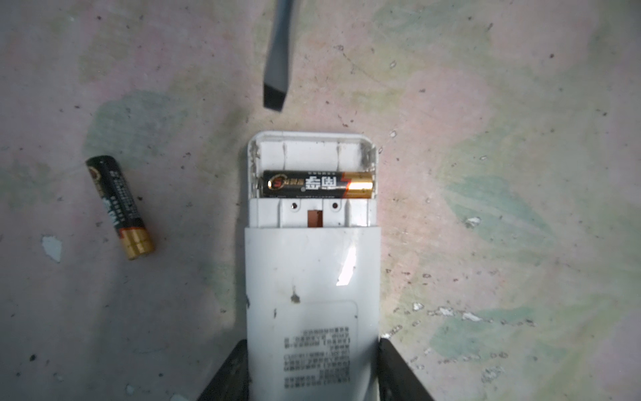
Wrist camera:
Operator: please estimate depth for point (344, 312)
Robot: 3.4 inches
Operator: distance camera the floral mat located at (486, 243)
Robot: 4.0 inches
Operator: How far would I have to move to get from the batteries located at (317, 184) to point (283, 279) in a straight line?
Robot: 1.4 inches
Operator: In this image, is the batteries located at (317, 184) over 2 inches away from the camera? Reply YES or NO.
Robot: YES
Operator: Depth of the white remote control located at (312, 277) from the viewer?
Robot: 3.3 inches
Operator: If I'm looking through this camera, how far away is point (187, 330)?
Robot: 4.2 inches
Operator: How far does the camera sit from point (132, 158)?
Robot: 4.1 inches
